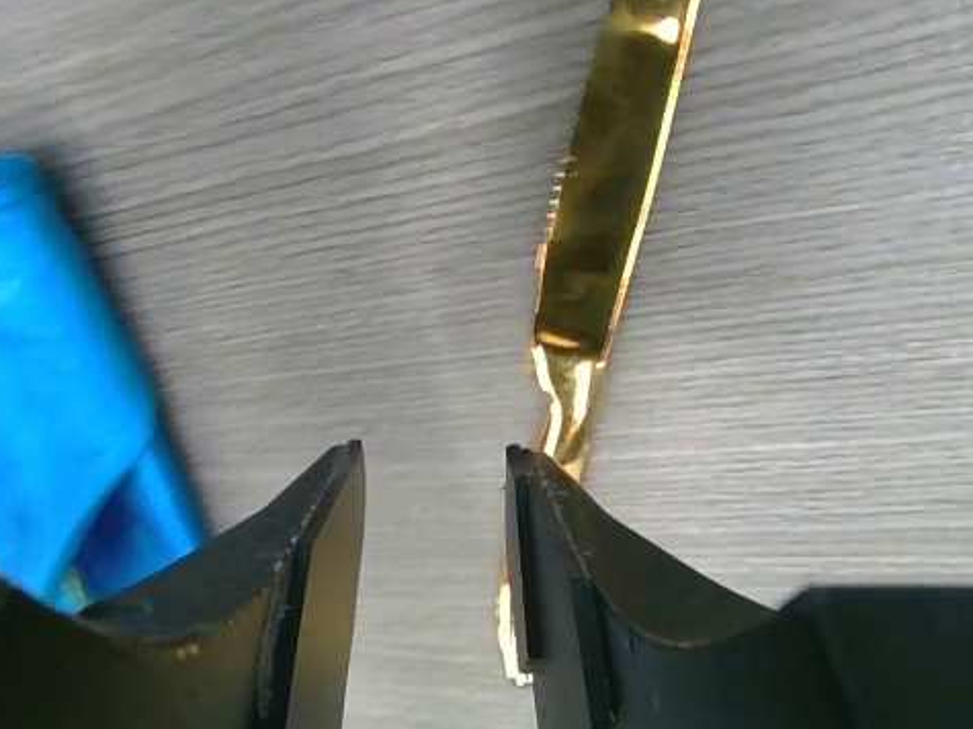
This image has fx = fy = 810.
The separation between the fingertips and the slim gold knife measures 7.7 cm.
